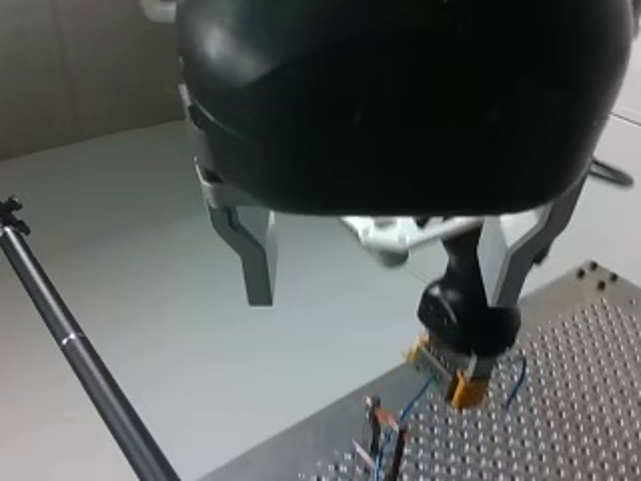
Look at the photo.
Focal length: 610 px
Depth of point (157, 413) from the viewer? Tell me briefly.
It's about 146.3 cm away.
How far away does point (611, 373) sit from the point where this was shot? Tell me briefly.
Maybe 65.1 cm.
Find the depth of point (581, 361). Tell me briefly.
Its depth is about 66.2 cm.
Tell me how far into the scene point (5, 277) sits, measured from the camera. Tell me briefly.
Point (5, 277) sits about 174.9 cm away.
